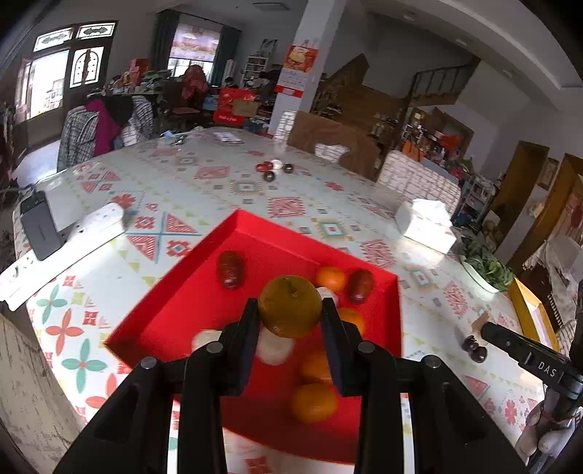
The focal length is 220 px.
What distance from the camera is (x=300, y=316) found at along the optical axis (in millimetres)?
103

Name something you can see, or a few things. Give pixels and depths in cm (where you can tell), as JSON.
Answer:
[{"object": "dark phone", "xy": [41, 230]}, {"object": "red wall calendar", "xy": [297, 69], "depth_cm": 199.6}, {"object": "red tray", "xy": [190, 292], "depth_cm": 21.3}, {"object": "orange", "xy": [290, 306], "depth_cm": 10.3}, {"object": "yellow-rimmed box", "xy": [534, 314]}, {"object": "white power strip", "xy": [62, 248]}]

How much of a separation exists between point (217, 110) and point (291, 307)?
2.95m

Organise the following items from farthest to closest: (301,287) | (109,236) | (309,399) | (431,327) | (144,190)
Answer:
(144,190) → (431,327) → (109,236) → (309,399) → (301,287)

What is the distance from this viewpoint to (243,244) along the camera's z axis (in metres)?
0.29

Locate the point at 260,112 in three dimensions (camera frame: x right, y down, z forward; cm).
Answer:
(-38.3, -170.7, 249.2)

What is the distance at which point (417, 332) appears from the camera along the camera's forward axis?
0.825 feet

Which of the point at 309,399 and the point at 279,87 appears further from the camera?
the point at 279,87

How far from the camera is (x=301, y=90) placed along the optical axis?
2130 mm

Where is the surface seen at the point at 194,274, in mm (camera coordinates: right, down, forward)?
(-106, 32, 231)

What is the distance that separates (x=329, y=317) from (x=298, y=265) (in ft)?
0.62

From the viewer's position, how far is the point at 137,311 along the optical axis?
0.485ft

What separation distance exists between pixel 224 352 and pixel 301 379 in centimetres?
13.0

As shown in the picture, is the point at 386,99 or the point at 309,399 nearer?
the point at 309,399

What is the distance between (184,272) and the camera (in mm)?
213

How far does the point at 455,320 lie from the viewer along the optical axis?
0.29 metres

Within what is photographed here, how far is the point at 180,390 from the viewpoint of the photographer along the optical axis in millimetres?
64

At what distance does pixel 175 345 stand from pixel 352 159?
3.076 ft
